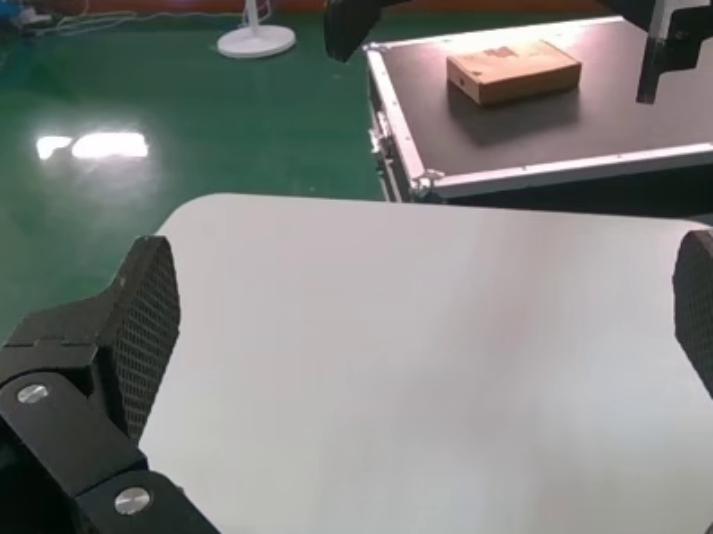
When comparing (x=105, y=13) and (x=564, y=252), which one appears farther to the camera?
(x=105, y=13)

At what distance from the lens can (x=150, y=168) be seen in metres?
2.628

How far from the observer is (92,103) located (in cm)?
301.3

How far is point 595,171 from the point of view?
4.541 feet

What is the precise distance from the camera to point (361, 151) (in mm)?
2697

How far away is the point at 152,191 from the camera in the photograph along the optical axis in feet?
8.219

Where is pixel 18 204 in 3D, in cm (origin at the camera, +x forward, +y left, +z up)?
(246.9, 105.8, 20.1)

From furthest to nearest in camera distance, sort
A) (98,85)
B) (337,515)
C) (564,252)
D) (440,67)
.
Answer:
1. (98,85)
2. (440,67)
3. (564,252)
4. (337,515)

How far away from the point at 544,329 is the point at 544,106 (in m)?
0.960

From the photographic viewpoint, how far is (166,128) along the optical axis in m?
2.845

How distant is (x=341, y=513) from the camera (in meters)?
0.550

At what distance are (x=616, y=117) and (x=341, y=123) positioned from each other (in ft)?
4.924

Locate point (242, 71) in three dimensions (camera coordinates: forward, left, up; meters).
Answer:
(3.244, 0.476, 0.824)

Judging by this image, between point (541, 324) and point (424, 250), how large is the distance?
15.0 centimetres

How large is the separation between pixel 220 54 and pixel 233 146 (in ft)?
2.724

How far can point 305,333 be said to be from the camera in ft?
2.294

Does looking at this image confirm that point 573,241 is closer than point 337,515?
No

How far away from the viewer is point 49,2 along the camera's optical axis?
3.703 m

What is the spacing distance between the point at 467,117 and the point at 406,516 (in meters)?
1.094

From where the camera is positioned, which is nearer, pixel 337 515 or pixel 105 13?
pixel 337 515

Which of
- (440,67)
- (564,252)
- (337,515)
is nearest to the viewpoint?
(337,515)

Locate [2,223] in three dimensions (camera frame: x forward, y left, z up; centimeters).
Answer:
(237.4, 106.4, 13.3)

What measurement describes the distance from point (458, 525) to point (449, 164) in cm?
91.7
